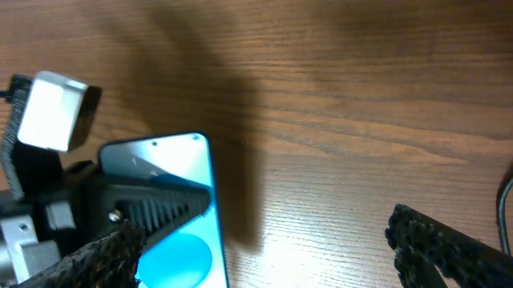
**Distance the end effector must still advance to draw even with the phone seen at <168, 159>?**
Around 0.09 m.

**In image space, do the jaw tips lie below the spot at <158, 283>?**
No.

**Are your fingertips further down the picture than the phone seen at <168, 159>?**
Yes.

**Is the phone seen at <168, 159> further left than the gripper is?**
Yes.

